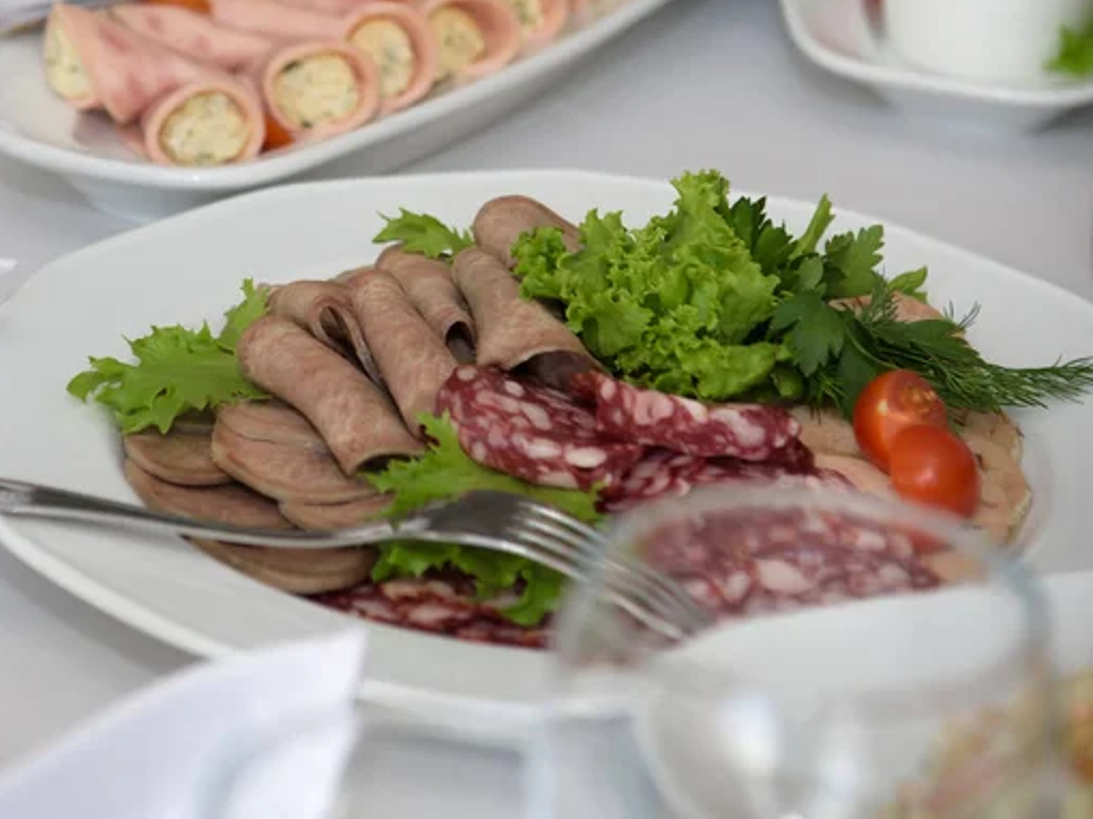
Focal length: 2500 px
From the lens, the rolled ham slice seen at [324, 393] is about 639 millimetres away.
The image puts the fresh herb garnish seen at [174, 371] at a depth of 658 millimetres.
The distance from the rolled ham slice seen at [324, 393] to the fresh herb garnish seen at [174, 371] is 45 millimetres.
The z-distance from the camera to the metal fork seen at [433, 522] is 575 millimetres.
Measured point to point, pixel [481, 425] and the metal fork seen at [433, 522] are 44 millimetres apart.
